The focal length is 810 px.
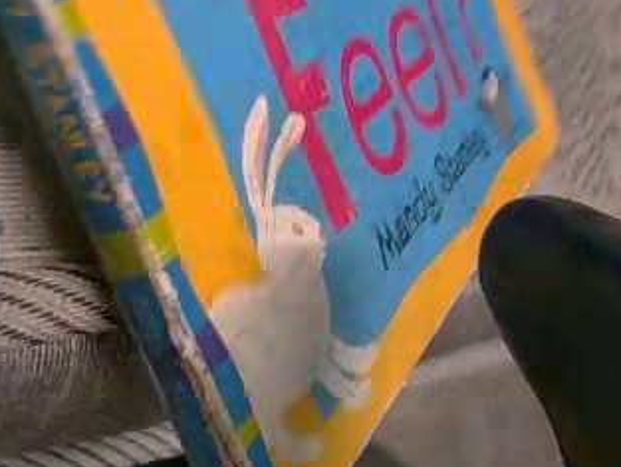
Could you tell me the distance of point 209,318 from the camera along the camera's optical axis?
109 mm

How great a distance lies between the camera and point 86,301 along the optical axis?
0.112 metres

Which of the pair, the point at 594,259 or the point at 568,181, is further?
the point at 568,181

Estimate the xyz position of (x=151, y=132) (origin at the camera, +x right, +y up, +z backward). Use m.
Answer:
(-0.020, 0.013, -0.101)

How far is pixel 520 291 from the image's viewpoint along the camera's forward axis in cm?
10.0

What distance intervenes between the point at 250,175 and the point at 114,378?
3.6 centimetres

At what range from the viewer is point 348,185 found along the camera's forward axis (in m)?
0.142

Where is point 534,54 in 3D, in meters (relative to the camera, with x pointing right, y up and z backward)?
(0.063, 0.051, -0.237)

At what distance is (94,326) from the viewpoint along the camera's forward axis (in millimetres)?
113

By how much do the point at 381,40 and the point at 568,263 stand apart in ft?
0.262

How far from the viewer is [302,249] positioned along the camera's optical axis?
12.9 centimetres

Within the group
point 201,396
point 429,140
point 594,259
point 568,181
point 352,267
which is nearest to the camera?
point 594,259

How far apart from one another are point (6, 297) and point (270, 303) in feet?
0.125

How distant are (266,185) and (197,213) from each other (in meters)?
0.017

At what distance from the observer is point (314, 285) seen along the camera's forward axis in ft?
0.429

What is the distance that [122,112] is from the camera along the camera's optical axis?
0.096 metres

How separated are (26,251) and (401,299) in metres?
0.074

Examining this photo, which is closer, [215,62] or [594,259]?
[594,259]

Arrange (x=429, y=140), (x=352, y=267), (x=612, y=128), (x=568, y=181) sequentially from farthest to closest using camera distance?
(x=612, y=128) > (x=568, y=181) > (x=429, y=140) > (x=352, y=267)

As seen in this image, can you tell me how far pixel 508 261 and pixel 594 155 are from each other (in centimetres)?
18.9

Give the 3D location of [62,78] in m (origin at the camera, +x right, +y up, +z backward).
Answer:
(-0.029, 0.018, -0.091)

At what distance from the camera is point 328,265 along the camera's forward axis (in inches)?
5.30
